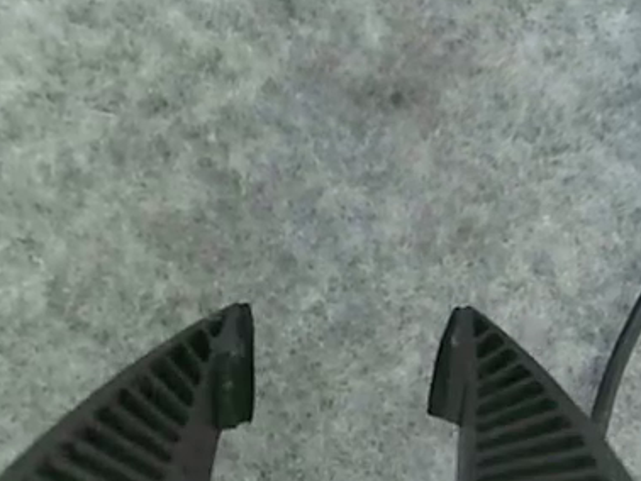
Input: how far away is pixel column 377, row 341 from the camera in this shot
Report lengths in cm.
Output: Roughly 14.9 cm.
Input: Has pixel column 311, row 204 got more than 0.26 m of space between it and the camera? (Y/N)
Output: N.
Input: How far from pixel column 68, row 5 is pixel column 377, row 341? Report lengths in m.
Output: Roughly 0.087 m.
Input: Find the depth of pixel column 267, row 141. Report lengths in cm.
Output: Roughly 14.7 cm.
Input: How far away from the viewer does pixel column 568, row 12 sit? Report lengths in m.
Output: Roughly 0.158 m.
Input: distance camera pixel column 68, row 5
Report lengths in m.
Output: Roughly 0.143 m.
